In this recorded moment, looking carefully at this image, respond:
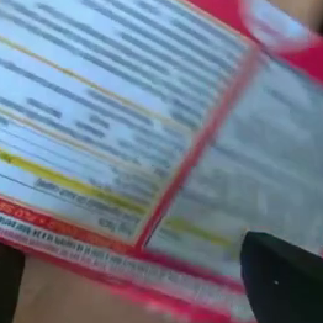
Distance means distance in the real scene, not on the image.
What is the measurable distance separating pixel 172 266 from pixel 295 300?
31 mm

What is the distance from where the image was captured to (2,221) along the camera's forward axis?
0.090 meters

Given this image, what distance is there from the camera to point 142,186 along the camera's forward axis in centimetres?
9.6

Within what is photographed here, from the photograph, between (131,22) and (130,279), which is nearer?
(131,22)

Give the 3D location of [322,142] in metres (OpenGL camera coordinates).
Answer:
(0.037, 0.004, -0.100)

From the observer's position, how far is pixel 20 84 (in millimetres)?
81

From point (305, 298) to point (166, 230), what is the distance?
0.111 feet

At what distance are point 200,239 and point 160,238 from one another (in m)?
0.010

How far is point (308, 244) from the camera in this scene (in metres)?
0.112

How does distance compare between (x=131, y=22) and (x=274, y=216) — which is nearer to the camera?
(x=131, y=22)

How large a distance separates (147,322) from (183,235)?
3.5 cm

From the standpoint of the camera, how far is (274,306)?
9.3 cm

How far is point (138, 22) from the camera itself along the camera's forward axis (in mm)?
81

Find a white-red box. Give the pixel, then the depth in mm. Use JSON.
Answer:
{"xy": [166, 134], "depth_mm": 92}

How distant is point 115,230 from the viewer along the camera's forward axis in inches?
3.85

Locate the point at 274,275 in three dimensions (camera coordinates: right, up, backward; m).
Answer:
(0.025, -0.025, -0.093)

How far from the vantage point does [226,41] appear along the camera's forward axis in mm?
86
